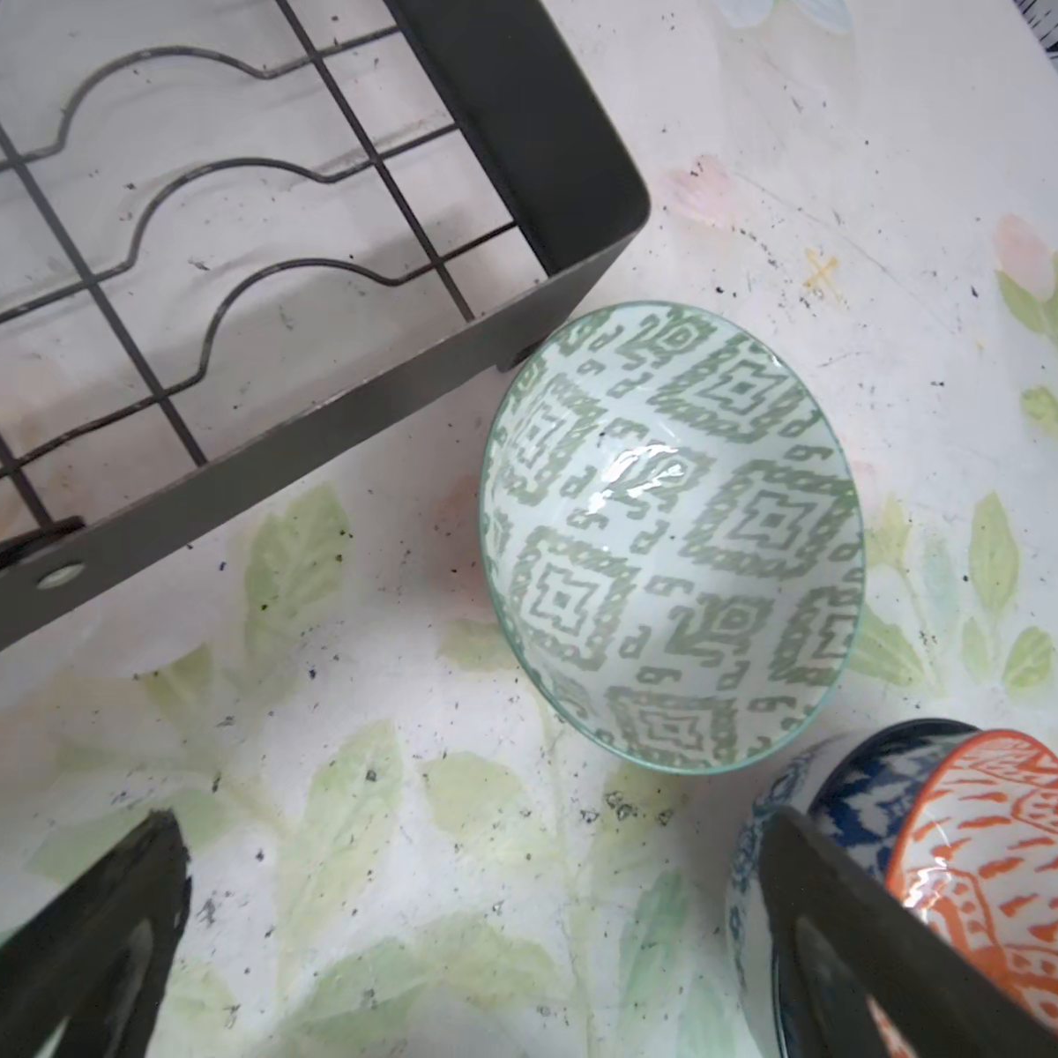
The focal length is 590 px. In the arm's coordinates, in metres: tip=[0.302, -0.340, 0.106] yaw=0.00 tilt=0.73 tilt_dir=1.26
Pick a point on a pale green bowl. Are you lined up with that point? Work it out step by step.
Pale green bowl: at (672, 540)
Spot straight below the gripper: (389, 760)
Error right in the picture ≈ 0.097 m
Error up in the picture ≈ 0.065 m
Picture right, in the arm's axes = (cos(yaw), sin(yaw)) = (cos(0.00), sin(0.00)) = (1.000, 0.000)
Picture up, in the arm's axes = (-sin(yaw), cos(yaw)) = (0.000, 1.000)
Move = error right × picture right + error up × picture up = 0.097 × (1.000, 0.000) + 0.065 × (0.000, 1.000) = (0.097, 0.065) m
New position = tip + move = (0.302, -0.340) + (0.097, 0.065) = (0.399, -0.275) m
Distance to move = √(0.097² + 0.065²) = 0.117 m
Lined up (within 0.02 m)? 0.117 ≥ 0.02, so no
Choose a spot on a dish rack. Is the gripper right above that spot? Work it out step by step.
Dish rack: at (531, 137)
Spot straight below the gripper: (389, 760)
Error right in the picture ≈ 0.029 m
Error up in the picture ≈ 0.165 m
Picture right, in the arm's axes = (cos(yaw), sin(yaw)) = (cos(0.00), sin(0.00)) = (1.000, 0.000)
Picture up, in the arm's axes = (-sin(yaw), cos(yaw)) = (0.000, 1.000)
Move = error right × picture right + error up × picture up = 0.029 × (1.000, 0.000) + 0.165 × (0.000, 1.000) = (0.029, 0.165) m
New position = tip + move = (0.302, -0.340) + (0.029, 0.165) = (0.331, -0.175) m
Distance to move = √(0.029² + 0.165²) = 0.168 m
Lined up (within 0.02 m)? 0.168 ≥ 0.02, so no
